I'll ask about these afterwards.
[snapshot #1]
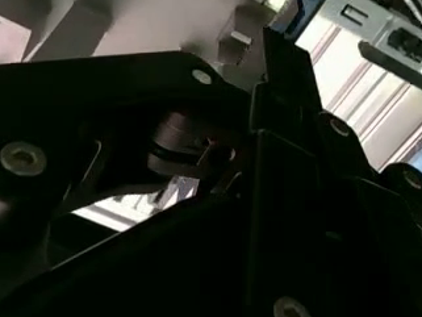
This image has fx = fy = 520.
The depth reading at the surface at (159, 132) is 11.1 cm.
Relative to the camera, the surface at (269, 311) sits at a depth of 6.8 cm.
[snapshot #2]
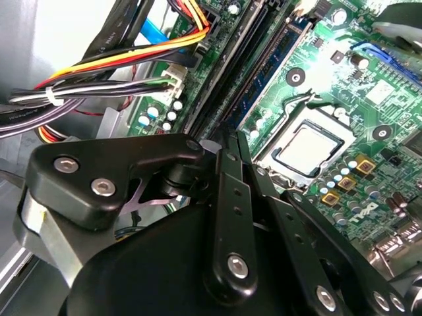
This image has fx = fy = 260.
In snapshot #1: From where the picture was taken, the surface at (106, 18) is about 39.0 cm away.
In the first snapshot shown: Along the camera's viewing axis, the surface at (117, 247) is 7.5 cm out.
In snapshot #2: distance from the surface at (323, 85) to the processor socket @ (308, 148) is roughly 4.4 cm
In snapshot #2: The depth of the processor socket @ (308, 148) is 18.5 cm.
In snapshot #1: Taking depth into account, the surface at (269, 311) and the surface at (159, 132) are 5.3 cm apart.
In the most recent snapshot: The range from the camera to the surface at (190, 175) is 11.4 cm.
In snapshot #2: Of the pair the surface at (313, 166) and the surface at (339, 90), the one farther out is the surface at (313, 166).
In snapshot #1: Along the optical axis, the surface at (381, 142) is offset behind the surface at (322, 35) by 6.0 cm.
